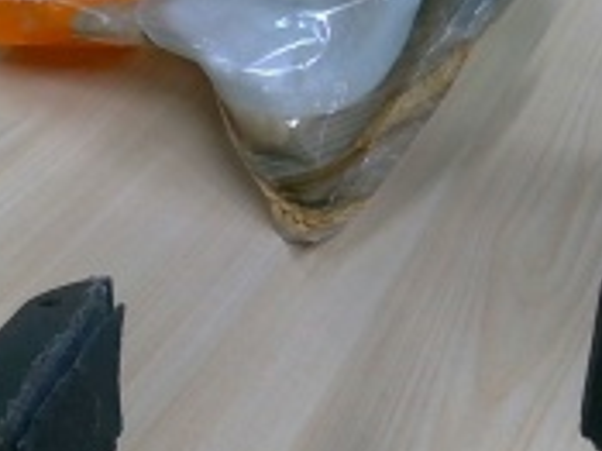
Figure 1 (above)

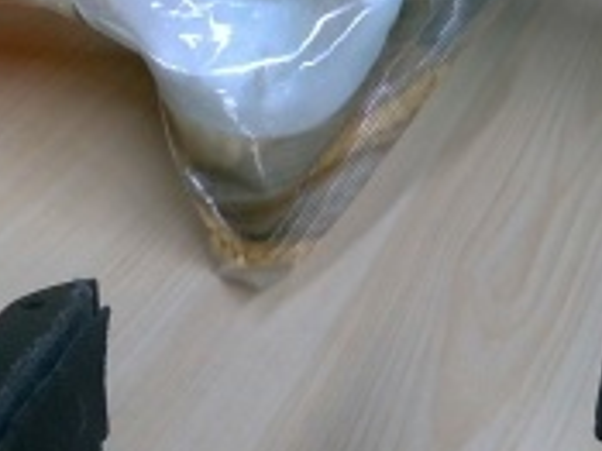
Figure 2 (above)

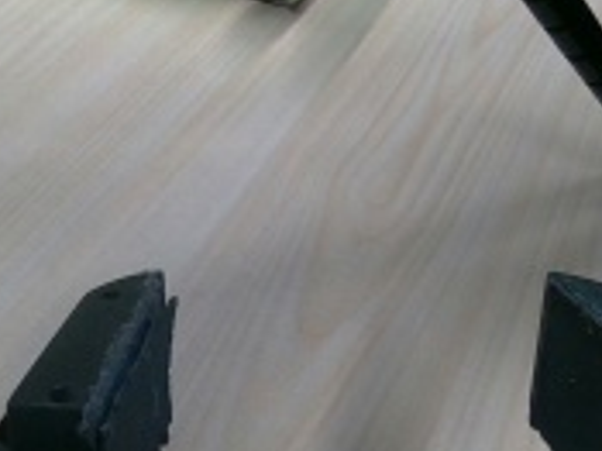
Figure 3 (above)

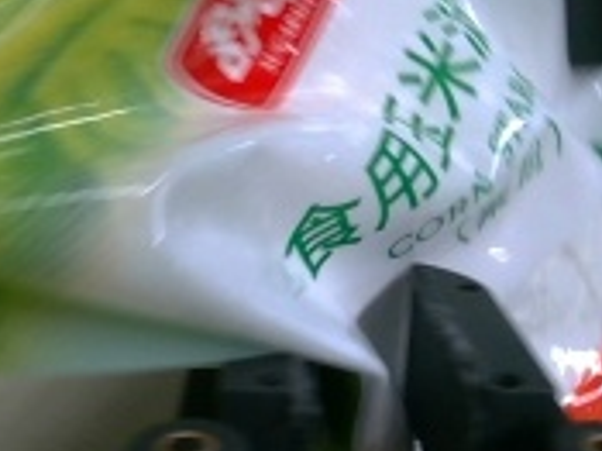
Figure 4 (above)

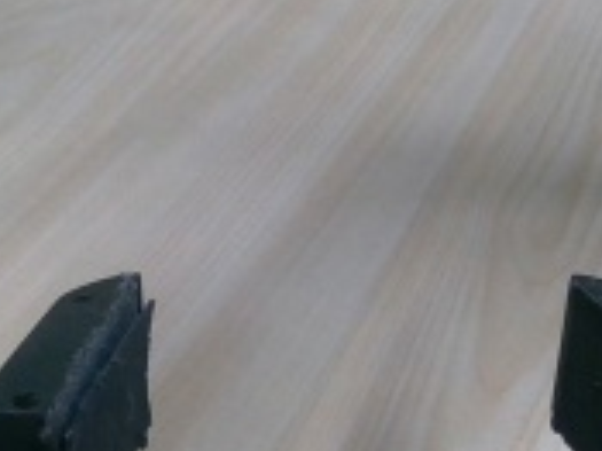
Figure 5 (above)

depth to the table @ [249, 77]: 246 mm
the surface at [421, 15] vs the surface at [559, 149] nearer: the surface at [559, 149]
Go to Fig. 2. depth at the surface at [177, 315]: 179 mm
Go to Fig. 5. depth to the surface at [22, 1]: 261 mm
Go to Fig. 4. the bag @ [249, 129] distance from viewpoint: 90 mm
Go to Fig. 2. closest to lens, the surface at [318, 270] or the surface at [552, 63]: the surface at [318, 270]
